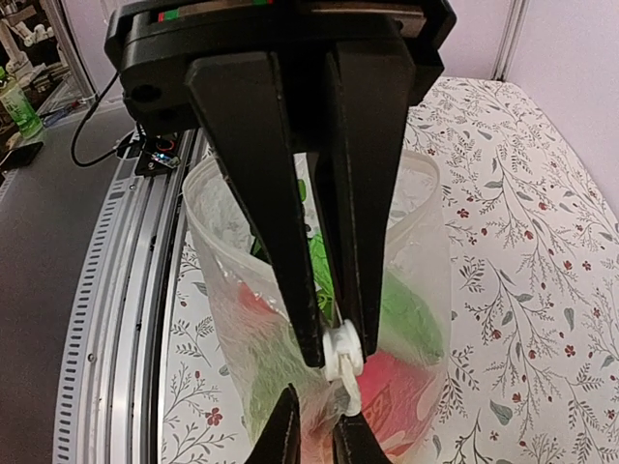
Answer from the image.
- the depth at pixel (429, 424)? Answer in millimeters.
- about 268 millimeters
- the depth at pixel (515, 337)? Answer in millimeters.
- about 315 millimeters
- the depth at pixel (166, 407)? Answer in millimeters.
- about 288 millimeters
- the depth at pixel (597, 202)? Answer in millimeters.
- about 426 millimeters
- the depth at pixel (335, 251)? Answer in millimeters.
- about 93 millimeters
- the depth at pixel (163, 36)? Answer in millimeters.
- about 62 millimeters
